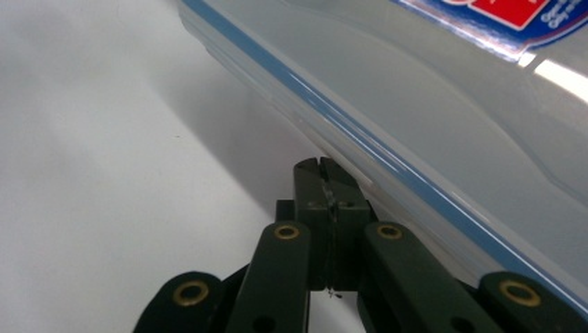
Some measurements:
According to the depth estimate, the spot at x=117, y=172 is 14.3 cm from the camera.
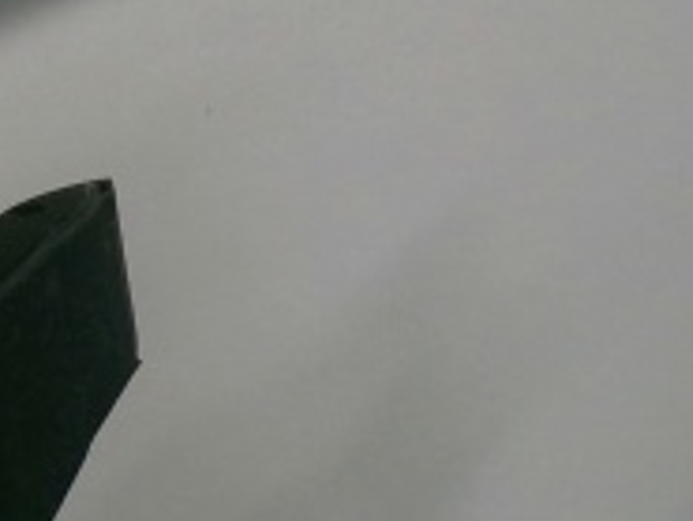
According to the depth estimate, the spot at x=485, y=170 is 21.3 cm from the camera.
